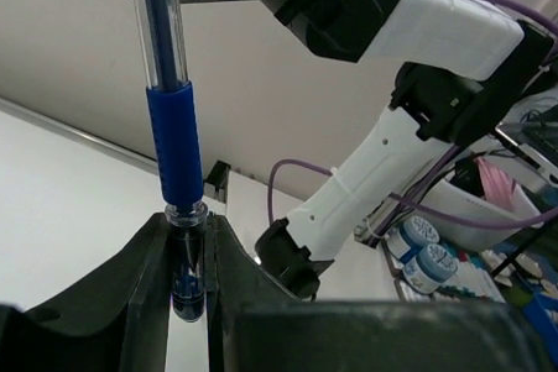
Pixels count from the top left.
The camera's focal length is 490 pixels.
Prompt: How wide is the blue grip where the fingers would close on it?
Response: 1.0 centimeters

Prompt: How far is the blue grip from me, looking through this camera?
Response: 10.7 centimeters

